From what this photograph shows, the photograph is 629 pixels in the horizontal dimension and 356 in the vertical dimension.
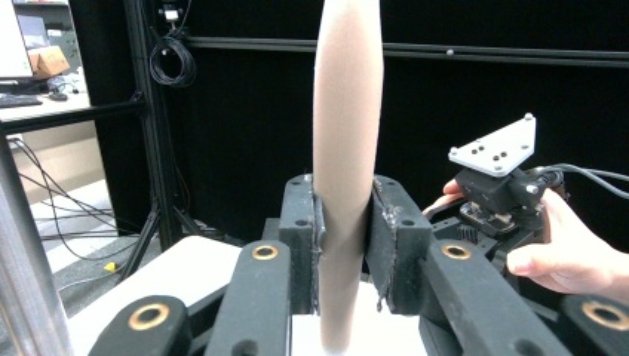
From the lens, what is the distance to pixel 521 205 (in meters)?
0.24

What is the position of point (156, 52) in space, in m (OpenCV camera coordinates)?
(-0.586, -0.468, 1.191)

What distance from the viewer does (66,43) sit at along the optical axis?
432.5 cm

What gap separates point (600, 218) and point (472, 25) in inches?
27.68

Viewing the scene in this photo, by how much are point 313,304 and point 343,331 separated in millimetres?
48

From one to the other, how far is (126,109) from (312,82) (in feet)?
2.35

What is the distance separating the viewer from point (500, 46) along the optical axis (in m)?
0.93

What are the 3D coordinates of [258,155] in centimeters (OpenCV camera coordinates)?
(-22.4, -9.5, 131.6)

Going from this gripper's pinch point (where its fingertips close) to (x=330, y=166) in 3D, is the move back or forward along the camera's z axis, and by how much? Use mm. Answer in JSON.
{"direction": "back", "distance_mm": 25}

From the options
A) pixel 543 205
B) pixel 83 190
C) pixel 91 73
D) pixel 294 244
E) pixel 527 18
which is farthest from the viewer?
pixel 83 190

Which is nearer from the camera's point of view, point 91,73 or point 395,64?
point 395,64

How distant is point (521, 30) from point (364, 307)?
0.90 metres

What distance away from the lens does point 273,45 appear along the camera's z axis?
1.13 metres

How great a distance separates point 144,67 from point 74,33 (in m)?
0.23

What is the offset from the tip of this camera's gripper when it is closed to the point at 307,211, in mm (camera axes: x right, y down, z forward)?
(-11, 1, -29)

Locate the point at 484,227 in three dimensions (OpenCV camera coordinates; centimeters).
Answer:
(13.7, 4.0, 25.8)

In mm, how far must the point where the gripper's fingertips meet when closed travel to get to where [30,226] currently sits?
112

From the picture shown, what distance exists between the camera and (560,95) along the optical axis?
91.5 centimetres

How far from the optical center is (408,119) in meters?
1.08

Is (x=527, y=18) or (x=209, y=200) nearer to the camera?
(x=527, y=18)

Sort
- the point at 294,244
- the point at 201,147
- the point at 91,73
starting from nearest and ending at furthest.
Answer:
1. the point at 294,244
2. the point at 91,73
3. the point at 201,147

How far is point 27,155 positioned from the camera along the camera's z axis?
4.282 ft

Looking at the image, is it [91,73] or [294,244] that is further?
[91,73]

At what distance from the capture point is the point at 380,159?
3.788 feet

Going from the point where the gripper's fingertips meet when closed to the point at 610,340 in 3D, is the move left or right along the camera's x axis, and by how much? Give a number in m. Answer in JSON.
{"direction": "right", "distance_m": 0.036}

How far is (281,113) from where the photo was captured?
1.22 meters

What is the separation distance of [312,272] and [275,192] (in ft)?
4.20
